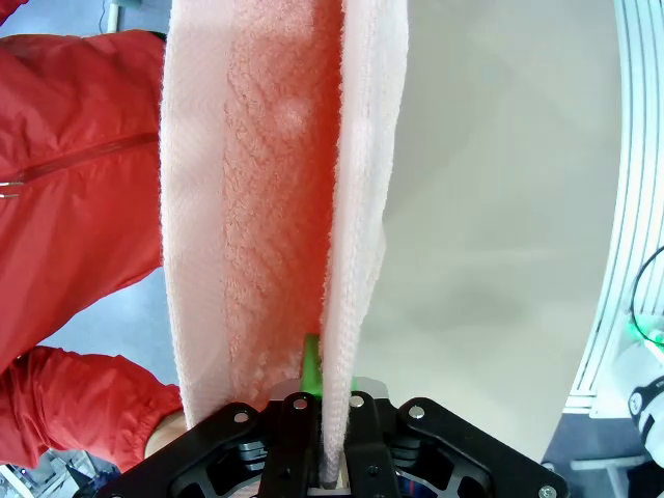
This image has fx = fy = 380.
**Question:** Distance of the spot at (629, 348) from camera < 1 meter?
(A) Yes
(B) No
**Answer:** (A) Yes

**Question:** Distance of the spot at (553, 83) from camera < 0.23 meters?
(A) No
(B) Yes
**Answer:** (A) No

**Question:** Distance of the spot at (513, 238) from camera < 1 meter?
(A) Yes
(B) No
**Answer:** (A) Yes

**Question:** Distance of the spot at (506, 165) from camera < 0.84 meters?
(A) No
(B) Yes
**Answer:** (B) Yes

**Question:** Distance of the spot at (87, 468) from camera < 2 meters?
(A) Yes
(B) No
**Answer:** (B) No

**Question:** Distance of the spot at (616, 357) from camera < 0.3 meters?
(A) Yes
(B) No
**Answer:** (B) No

